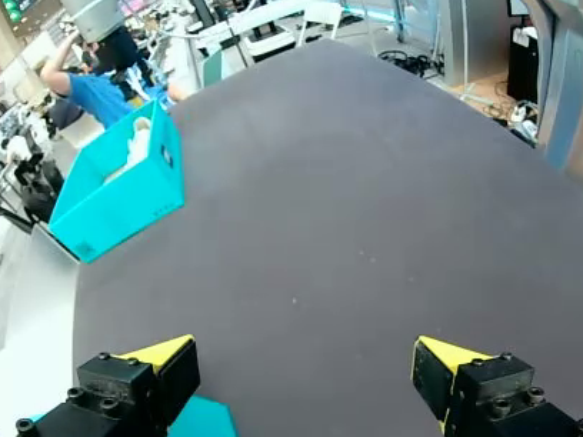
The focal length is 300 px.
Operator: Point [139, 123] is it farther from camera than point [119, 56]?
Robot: Yes.
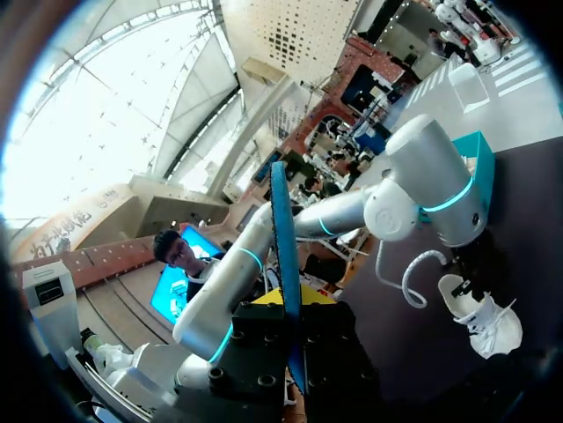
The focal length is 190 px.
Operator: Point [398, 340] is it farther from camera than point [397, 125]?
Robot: No.
